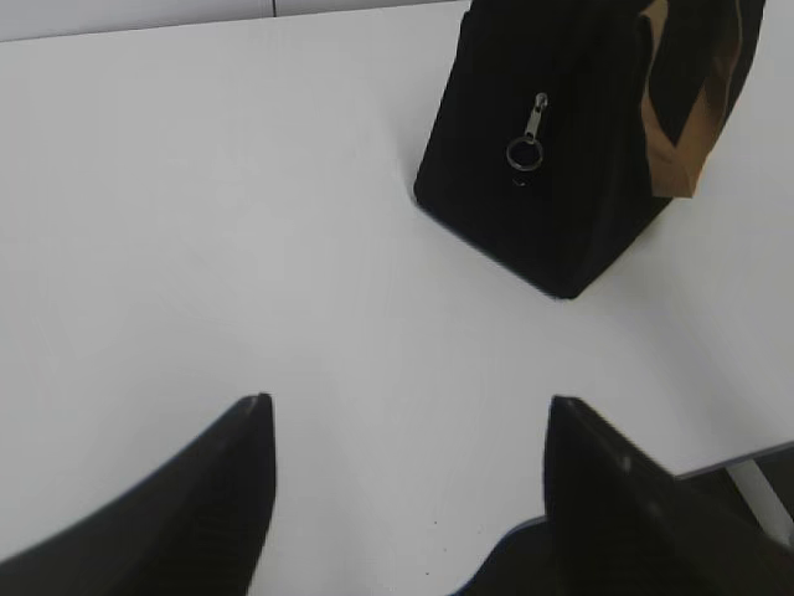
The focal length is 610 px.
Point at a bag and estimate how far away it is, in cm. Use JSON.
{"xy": [571, 137], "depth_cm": 38.5}
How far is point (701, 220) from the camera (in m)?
0.490
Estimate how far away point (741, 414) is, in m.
0.386
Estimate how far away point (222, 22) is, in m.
0.645
